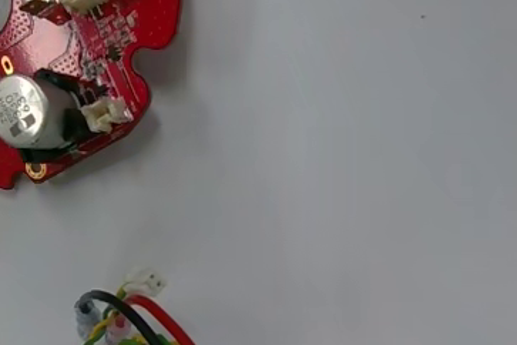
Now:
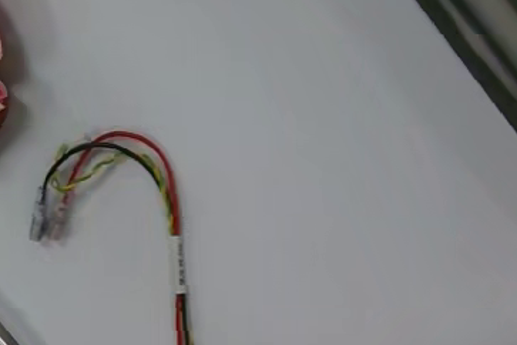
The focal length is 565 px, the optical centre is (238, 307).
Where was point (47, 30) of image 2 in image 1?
[239, 34]
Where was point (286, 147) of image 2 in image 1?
out of view
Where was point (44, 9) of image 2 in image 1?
[248, 2]
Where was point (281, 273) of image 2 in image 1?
out of view
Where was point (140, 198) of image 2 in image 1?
[278, 323]
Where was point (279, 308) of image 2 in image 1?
out of view
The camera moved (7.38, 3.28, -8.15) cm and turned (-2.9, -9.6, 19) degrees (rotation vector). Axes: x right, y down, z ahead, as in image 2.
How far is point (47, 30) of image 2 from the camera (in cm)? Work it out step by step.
In image 1: (239, 34)
Lens distortion: small
Corrected for the turn = (239, 34) rotated by (2.9, 9.6, -19) degrees = (237, -3)
Parallax in x = 237 - 47 = 190 px
Pixels from centre = 237 - 238 = -1 px
Depth = (focal length × move right - pixels from centre × move ahead) / parallax = (565 × 7.38 - (-1) × (-8.15)) / 190 = (4169.7 - 8.15) / 190 = 4161.55 / 190 = 21.9 cm
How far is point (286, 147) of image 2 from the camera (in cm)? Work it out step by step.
In image 1: out of view, so can't triangulate
Estimated depth ≈ 20.8 cm
